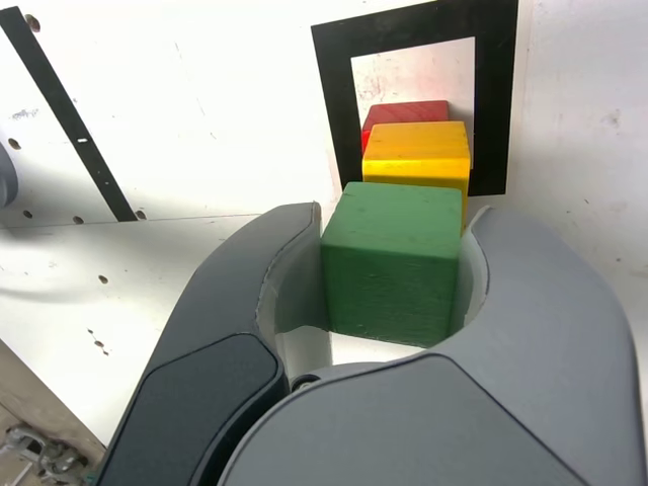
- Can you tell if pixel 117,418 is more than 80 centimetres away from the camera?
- No.
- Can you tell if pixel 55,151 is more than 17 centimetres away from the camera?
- Yes.
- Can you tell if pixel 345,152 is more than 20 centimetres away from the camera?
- Yes.
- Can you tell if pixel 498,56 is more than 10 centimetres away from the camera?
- Yes.
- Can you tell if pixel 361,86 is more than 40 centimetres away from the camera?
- No.
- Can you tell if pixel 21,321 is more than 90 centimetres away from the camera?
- No.
